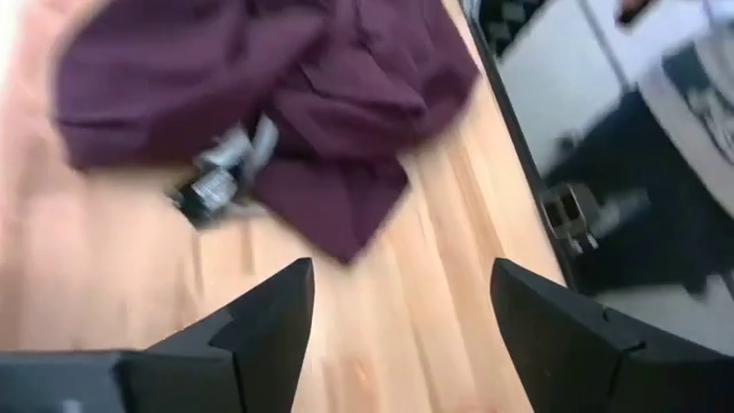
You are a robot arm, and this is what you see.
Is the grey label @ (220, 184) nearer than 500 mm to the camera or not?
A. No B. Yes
B
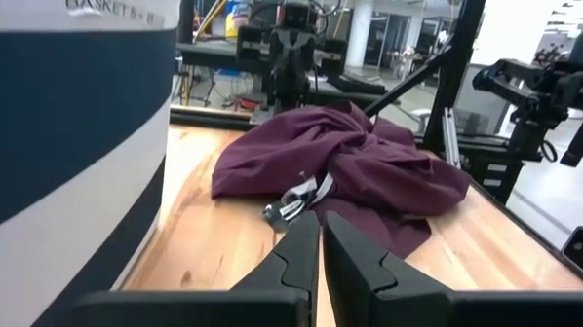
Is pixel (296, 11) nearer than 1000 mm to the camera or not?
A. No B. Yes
B
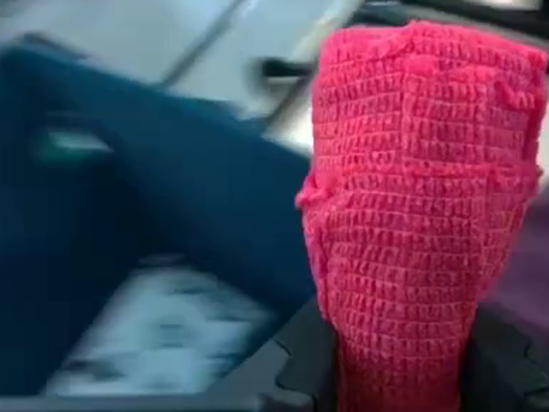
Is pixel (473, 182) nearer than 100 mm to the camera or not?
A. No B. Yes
B
